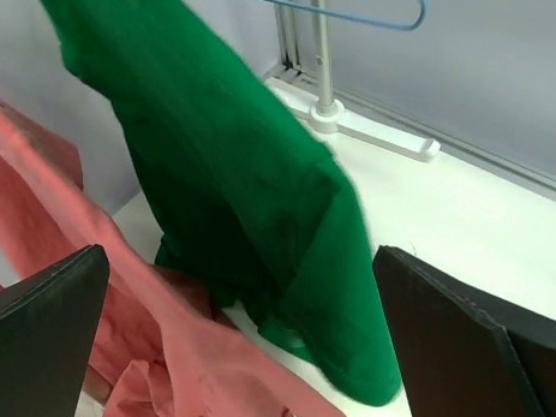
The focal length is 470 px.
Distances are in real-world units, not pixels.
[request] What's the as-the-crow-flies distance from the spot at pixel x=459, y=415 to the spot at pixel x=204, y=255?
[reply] Around 46.8 cm.
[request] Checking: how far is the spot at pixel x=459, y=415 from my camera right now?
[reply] Around 9.8 cm.
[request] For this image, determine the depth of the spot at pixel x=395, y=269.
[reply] Around 13.7 cm.
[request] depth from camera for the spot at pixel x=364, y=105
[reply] Around 83.9 cm.
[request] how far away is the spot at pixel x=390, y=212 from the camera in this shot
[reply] Around 67.5 cm.
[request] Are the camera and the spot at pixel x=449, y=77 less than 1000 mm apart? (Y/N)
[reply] Y.
